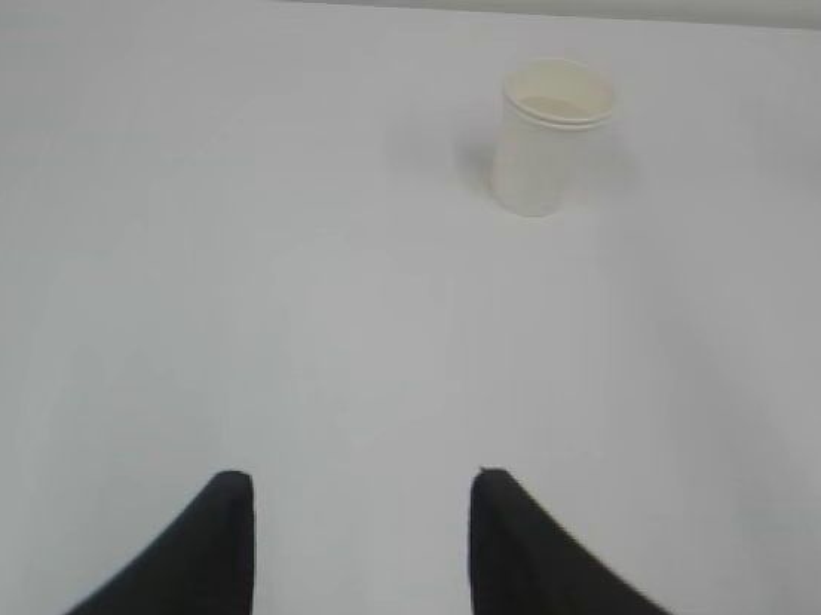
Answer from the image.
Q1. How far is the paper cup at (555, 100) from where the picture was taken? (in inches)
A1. 20.1 in

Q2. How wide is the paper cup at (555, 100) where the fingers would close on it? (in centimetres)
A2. 5.6 cm

